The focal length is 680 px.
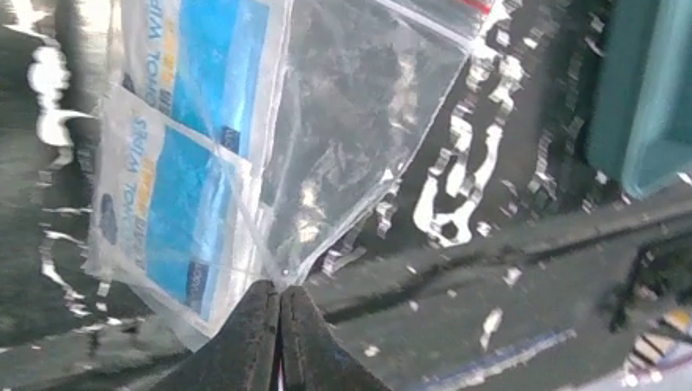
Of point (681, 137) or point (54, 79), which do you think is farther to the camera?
point (681, 137)

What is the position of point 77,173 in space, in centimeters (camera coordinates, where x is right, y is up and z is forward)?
(-8.1, 0.7, 19.8)

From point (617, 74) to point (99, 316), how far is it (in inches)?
9.99

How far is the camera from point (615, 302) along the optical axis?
476 millimetres

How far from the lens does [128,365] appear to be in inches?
9.87

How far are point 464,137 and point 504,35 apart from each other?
0.147ft

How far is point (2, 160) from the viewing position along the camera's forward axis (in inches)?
7.17

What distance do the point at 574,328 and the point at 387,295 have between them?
189mm

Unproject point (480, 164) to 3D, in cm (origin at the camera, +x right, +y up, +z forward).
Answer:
(6.0, 1.4, 31.4)

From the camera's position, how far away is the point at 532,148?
0.332m

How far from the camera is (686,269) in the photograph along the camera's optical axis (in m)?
0.497

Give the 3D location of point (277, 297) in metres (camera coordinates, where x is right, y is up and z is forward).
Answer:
(-0.014, -0.021, 0.141)

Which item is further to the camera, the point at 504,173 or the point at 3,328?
the point at 504,173

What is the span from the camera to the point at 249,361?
3.69 inches

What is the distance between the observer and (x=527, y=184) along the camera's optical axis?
0.345m

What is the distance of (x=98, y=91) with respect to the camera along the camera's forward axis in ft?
0.625

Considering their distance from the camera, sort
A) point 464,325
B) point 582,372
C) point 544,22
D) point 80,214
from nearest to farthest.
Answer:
point 80,214, point 544,22, point 464,325, point 582,372

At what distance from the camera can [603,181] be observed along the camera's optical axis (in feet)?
1.270

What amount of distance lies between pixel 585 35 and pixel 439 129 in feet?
0.289

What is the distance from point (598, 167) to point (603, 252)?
0.093m

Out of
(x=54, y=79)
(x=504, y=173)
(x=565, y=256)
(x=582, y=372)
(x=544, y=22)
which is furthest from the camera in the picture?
(x=582, y=372)

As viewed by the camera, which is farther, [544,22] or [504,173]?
[504,173]

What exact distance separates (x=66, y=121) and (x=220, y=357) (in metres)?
0.121
